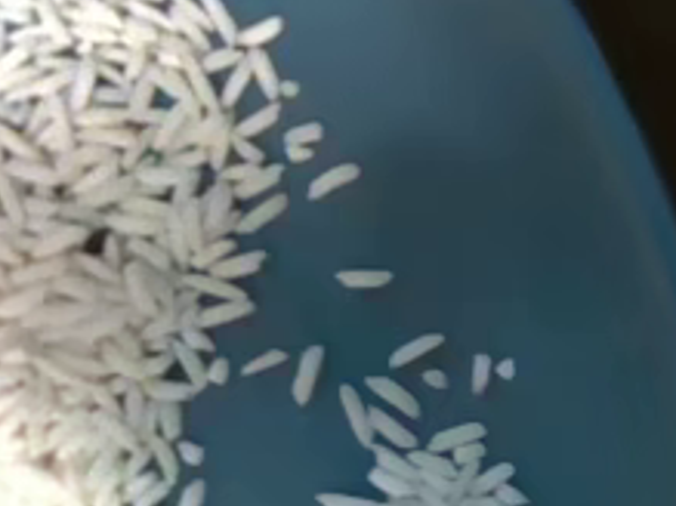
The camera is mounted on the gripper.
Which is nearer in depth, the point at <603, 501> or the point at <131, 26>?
The point at <603, 501>

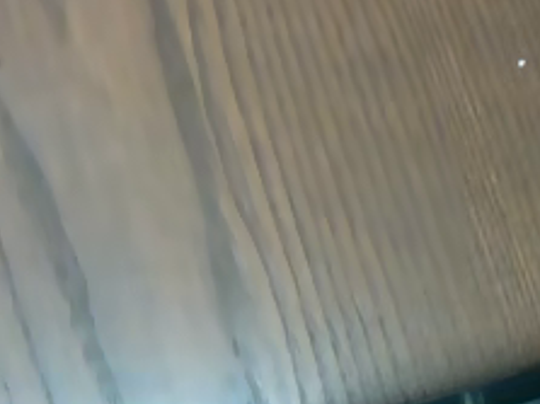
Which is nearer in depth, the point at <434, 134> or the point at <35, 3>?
The point at <434, 134>

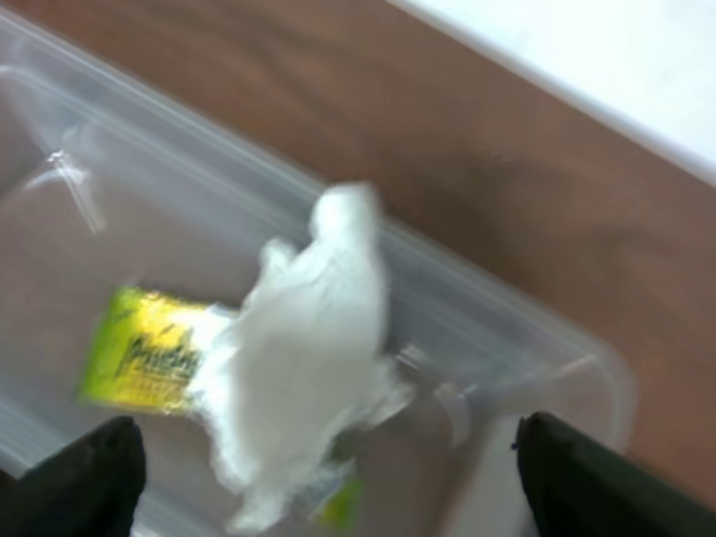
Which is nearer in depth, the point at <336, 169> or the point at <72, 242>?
The point at <72, 242>

